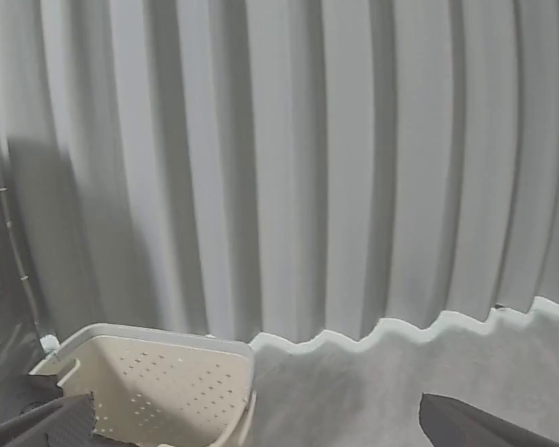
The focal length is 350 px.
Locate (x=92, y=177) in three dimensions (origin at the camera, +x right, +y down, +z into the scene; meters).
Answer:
(-0.530, -0.133, 0.919)

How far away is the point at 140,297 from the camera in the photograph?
3.606 feet

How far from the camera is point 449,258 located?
1120 millimetres

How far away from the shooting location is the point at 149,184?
3.126 ft

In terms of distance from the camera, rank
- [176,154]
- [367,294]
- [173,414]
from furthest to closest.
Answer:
[367,294]
[176,154]
[173,414]

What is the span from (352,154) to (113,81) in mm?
718

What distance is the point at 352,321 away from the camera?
1.15m

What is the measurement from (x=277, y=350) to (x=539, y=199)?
1020 millimetres

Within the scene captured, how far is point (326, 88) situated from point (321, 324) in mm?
758

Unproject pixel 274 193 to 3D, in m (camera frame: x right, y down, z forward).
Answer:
(-0.013, -0.087, 1.017)

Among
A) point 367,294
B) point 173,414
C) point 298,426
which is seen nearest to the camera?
point 173,414

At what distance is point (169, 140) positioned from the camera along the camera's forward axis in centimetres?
91.9

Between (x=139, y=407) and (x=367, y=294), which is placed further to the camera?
(x=367, y=294)

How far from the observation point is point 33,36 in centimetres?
81.2

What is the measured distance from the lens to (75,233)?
3.190 ft

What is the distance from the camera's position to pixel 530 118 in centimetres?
96.3

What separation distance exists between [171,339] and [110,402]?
0.23m

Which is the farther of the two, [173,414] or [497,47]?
[497,47]

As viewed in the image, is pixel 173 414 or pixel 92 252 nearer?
pixel 173 414

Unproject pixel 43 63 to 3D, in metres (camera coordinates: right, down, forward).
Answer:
(-0.693, -0.479, 0.857)

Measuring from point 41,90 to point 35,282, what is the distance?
596mm

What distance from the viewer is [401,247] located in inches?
43.49

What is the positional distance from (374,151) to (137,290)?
0.84 metres
